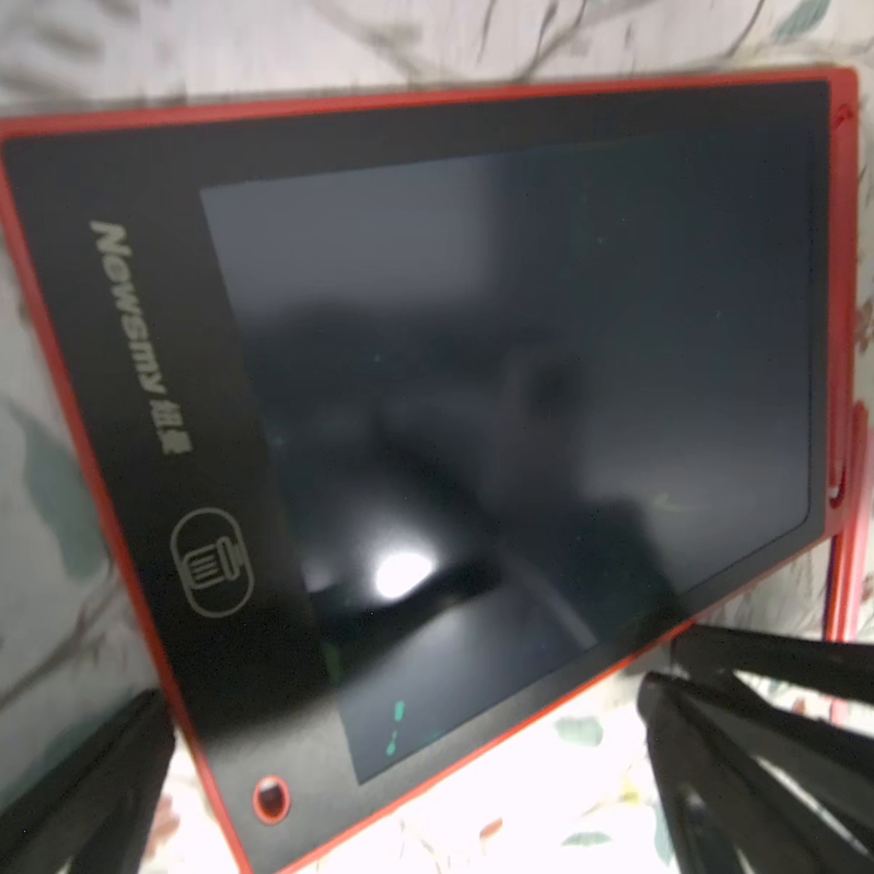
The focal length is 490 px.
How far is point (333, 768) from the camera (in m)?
0.106
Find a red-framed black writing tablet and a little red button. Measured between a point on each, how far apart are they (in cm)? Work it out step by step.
Red-framed black writing tablet: pixel (502, 341), depth ~ 11.0 cm
Little red button: pixel (270, 798), depth ~ 10.1 cm
Gap across the image ~ 10.3 cm
Depth gap = 11.0 - 10.1 = 0.9 cm
Straight-line distance = sqrt(gap across the image**2 + depth gap**2) = sqrt(10.3**2 + 0.9**2) = 10.3 cm
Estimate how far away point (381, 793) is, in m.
0.112
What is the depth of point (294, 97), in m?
0.090
